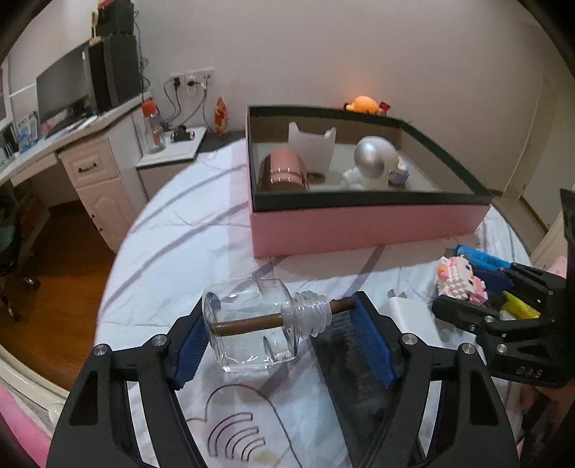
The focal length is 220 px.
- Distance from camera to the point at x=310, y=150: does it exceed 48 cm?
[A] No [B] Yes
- [A]
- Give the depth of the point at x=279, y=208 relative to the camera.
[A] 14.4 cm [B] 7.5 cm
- [A]
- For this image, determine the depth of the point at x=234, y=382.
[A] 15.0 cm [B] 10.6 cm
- [B]
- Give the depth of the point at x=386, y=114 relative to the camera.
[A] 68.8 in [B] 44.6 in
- [B]
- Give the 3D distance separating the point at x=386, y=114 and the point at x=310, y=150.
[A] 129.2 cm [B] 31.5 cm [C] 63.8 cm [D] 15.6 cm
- [A]
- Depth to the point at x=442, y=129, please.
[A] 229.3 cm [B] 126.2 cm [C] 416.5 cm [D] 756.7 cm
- [B]
